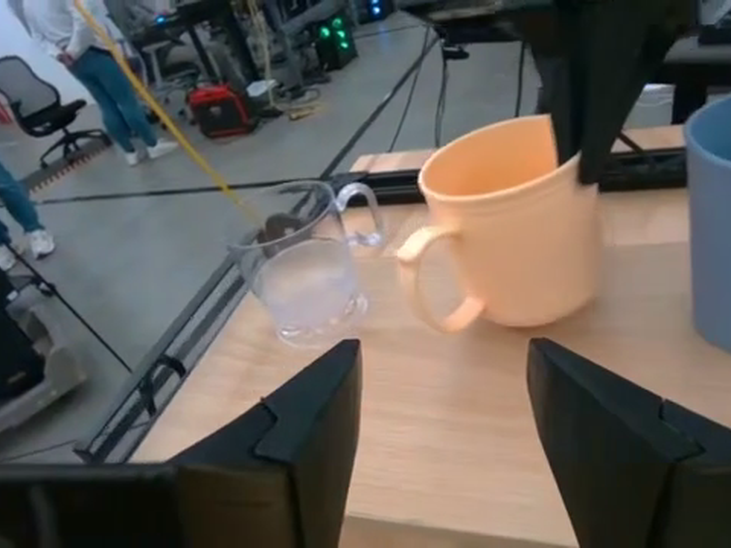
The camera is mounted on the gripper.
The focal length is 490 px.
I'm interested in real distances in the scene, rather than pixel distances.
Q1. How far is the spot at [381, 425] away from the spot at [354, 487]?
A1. about 35 millimeters

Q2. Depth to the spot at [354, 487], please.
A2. about 231 millimeters

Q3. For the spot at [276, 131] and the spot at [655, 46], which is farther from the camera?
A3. the spot at [276, 131]

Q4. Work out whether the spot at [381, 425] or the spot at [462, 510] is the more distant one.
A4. the spot at [381, 425]

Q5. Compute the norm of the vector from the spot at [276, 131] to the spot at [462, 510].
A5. about 3868 millimeters

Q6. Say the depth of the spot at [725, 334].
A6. about 222 millimeters

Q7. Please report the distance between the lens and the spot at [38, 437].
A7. about 1806 millimeters

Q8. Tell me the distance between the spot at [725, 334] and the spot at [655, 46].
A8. about 137 millimeters

